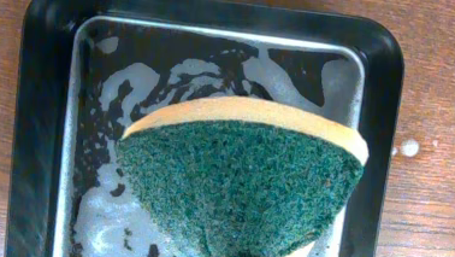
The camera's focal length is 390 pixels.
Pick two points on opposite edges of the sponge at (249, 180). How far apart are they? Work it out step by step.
Actual size ≈ 5.7 cm
Edge pixels: (130, 180), (356, 180)
Size in the image = 356 − 130 = 226 px
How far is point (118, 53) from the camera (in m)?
0.228
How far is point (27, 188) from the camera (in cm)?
21.9
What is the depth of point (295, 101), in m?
0.230
